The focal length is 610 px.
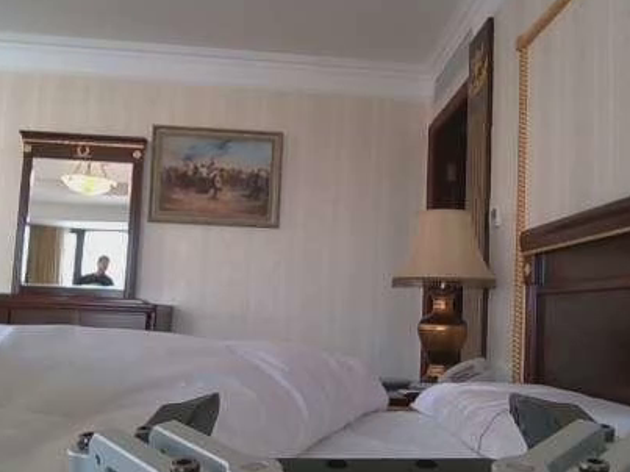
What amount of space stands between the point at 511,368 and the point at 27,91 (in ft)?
10.673

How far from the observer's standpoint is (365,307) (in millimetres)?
3788

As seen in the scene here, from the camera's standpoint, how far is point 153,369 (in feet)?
3.169

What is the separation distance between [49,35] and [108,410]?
11.477 feet

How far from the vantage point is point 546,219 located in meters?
2.089

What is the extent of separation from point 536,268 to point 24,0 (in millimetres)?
3016

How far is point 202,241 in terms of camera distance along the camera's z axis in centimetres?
378.2

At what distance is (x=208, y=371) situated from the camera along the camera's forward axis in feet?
3.385

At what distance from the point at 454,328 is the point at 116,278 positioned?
2.151 meters

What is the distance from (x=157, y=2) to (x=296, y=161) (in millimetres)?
1194

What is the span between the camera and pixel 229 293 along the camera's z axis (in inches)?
147.72

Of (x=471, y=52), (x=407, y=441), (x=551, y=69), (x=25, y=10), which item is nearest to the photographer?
(x=407, y=441)

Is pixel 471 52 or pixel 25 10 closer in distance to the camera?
pixel 471 52

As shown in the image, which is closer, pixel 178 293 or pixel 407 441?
pixel 407 441

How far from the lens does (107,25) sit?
11.913ft

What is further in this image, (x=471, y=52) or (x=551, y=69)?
(x=471, y=52)

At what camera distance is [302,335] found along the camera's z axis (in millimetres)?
3755

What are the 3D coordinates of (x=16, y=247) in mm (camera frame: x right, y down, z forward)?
(-1757, 72, 3646)

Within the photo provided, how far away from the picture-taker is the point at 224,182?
12.547 ft

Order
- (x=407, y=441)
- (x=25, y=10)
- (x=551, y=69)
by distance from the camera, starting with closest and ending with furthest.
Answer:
1. (x=407, y=441)
2. (x=551, y=69)
3. (x=25, y=10)

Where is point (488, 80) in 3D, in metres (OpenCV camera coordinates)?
(0.789, -0.705, 2.780)

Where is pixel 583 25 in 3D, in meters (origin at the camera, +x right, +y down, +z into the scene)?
(0.843, -0.659, 1.908)

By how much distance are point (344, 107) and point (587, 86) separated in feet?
7.223
